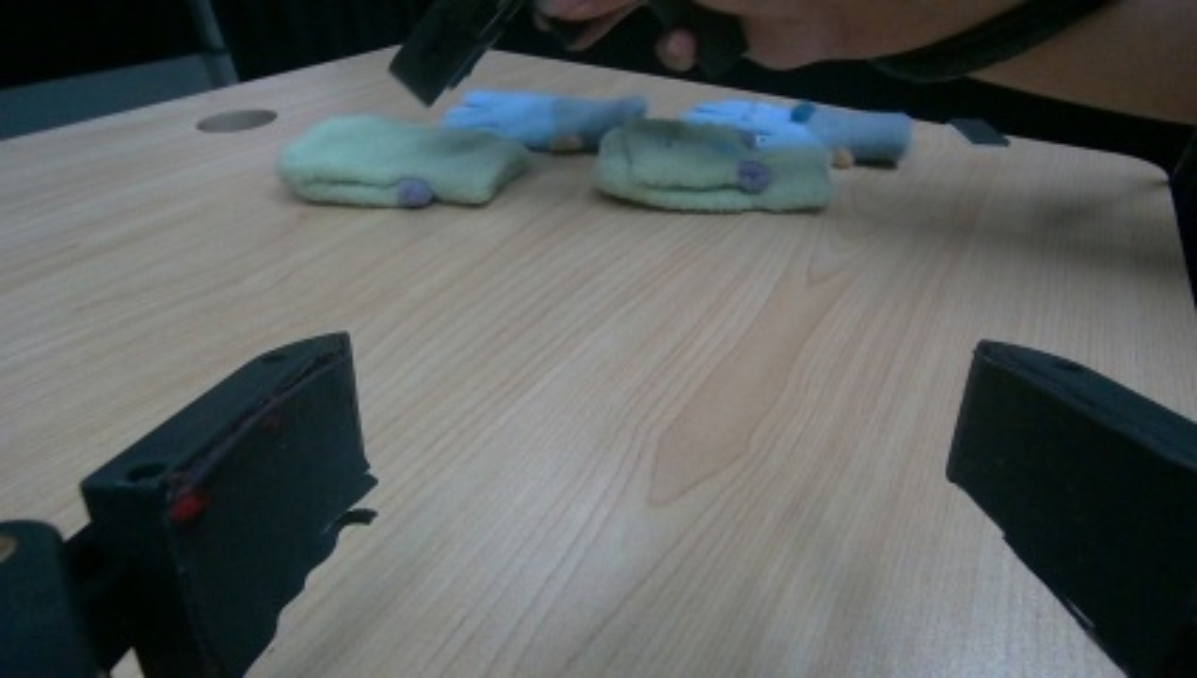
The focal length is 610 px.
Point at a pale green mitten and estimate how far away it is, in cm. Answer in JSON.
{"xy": [676, 165], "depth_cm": 28.2}
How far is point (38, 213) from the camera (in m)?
0.294
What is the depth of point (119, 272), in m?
0.248
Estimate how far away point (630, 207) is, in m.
0.298
